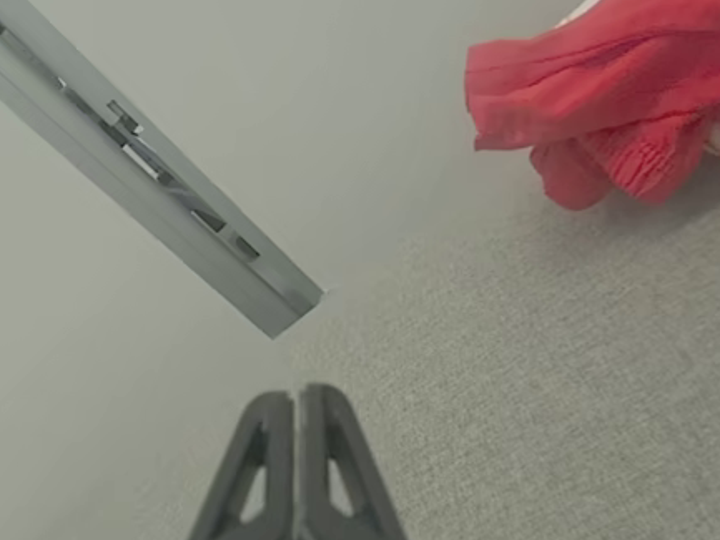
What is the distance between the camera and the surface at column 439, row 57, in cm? ~68.0 cm.
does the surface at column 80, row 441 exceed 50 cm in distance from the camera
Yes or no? Yes.
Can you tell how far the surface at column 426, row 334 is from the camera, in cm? ~34.4 cm.
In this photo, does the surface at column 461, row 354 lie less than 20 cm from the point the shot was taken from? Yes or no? No.
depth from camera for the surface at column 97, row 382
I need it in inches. ~31.2 in.
